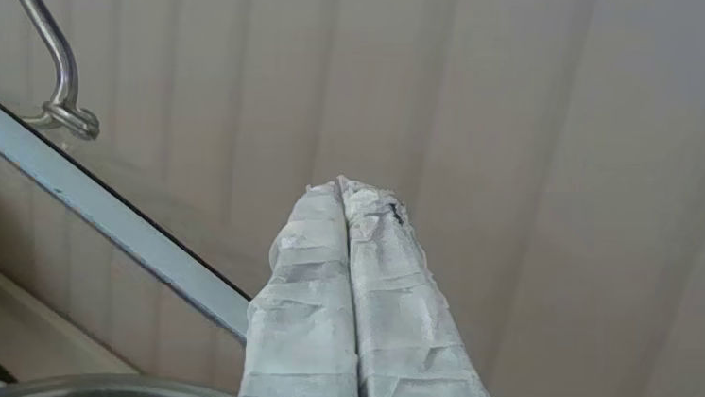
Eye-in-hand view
Prompt: Give the depth of point (x=476, y=115) relative to the camera. Reply in plain English.
Response: Approximately 33.8 centimeters.

Prompt: Give the depth of point (x=534, y=167) relative to the camera. Reply in plain English.
Response: Approximately 32.4 centimeters.

Prompt: Give the depth of point (x=478, y=112) relative to the camera. Reply in plain English.
Response: Approximately 33.7 centimeters.

Prompt: Give the depth of point (x=298, y=175) relative to the camera. Reply in plain English.
Response: Approximately 41.4 centimeters.

Prompt: Give the depth of point (x=632, y=327) relative to the camera. Reply in plain English.
Response: Approximately 30.9 centimeters.

Prompt: Give the depth of point (x=88, y=336) relative to the camera. Reply in plain English.
Response: Approximately 60.9 centimeters.

Prompt: How far from point (x=662, y=336) is point (x=298, y=175)? Reply in plain English.
Response: Straight line: 23.0 centimeters.

